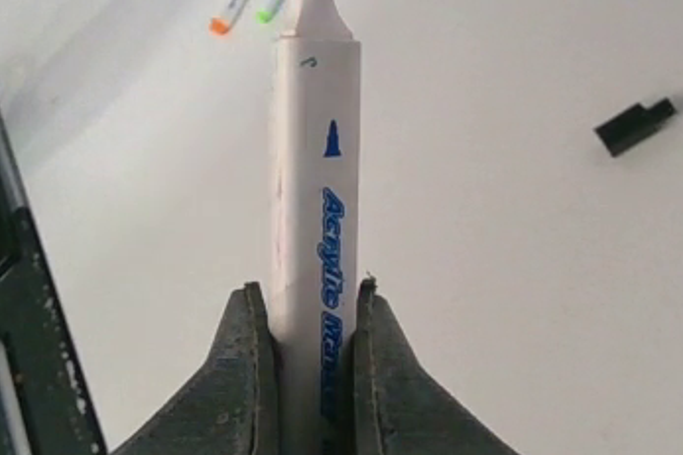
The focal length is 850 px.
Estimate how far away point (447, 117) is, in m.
0.437
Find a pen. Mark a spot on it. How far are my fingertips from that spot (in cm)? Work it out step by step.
Where the fingertips would meet: at (320, 309), depth: about 14.9 cm
Pen: at (319, 56), depth: about 11.3 cm
Ahead = object depth - fingertip depth = 11.3 - 14.9 = -3.6 cm
Right of the fingertips: about 0.0 cm
Down from the fingertips: about -3.8 cm
Straight-line distance = sqrt(ahead^2 + right^2 + down^2) = sqrt((-3.6)^2 + 0.0^2 + (-3.8)^2) = 5.2 cm
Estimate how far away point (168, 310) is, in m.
0.494
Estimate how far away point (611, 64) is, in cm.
39.8
